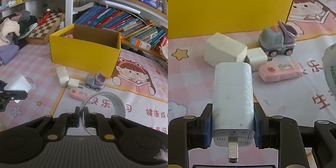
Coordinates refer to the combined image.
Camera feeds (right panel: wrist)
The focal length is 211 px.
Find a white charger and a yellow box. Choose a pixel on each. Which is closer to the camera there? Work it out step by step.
White charger: pixel (233, 94), depth: about 12.7 cm
Yellow box: pixel (226, 3), depth: about 32.3 cm
Compare the depths: 12.7 < 32.3
Answer: white charger
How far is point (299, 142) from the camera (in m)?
0.075
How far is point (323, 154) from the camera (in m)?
0.073
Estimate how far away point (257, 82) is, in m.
0.293
